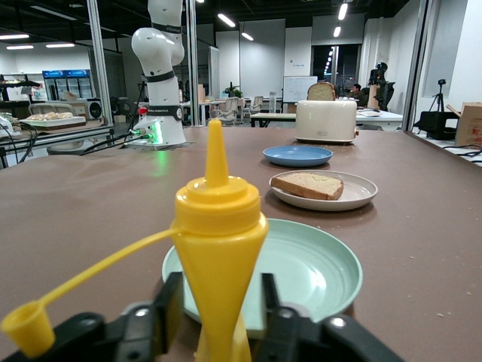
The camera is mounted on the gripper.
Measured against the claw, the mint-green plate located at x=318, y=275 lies right.
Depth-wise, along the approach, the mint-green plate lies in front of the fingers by 138 mm.
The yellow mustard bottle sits 110 mm from the camera.
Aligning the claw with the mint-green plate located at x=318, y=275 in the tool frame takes 93 mm to the right and 56 mm down.
